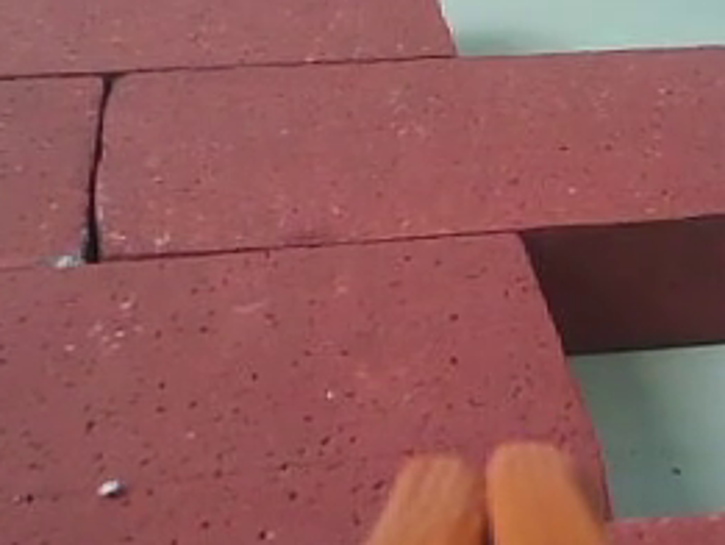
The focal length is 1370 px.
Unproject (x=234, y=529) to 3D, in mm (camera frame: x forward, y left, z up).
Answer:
(311, 28, -56)

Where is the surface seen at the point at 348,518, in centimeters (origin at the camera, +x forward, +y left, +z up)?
(31.2, 0.3, -5.5)

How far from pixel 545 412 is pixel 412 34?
0.712ft

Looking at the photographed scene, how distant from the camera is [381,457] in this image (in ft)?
1.077

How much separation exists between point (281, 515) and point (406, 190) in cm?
13.9

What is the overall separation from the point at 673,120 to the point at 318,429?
19.0 cm

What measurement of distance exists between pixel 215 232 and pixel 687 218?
0.465 feet

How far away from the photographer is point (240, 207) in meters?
0.417

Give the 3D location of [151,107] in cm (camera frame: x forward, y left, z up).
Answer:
(46.9, 7.1, 5.6)

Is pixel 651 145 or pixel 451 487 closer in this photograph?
pixel 451 487

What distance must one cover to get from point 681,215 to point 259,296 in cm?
13.1

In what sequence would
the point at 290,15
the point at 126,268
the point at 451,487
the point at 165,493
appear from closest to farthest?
the point at 451,487, the point at 165,493, the point at 126,268, the point at 290,15

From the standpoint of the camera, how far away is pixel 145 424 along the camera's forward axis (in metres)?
0.340

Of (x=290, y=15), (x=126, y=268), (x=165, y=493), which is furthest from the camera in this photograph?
(x=290, y=15)

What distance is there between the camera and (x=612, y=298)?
0.425 meters

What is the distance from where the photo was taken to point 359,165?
1.430 ft

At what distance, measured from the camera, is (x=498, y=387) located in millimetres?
347

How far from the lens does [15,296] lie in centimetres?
38.4

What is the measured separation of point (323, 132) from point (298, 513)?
172mm

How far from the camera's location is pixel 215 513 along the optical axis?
0.315m

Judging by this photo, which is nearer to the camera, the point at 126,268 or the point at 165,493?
the point at 165,493

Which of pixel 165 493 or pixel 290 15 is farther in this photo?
pixel 290 15

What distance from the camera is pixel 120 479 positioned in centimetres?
32.6
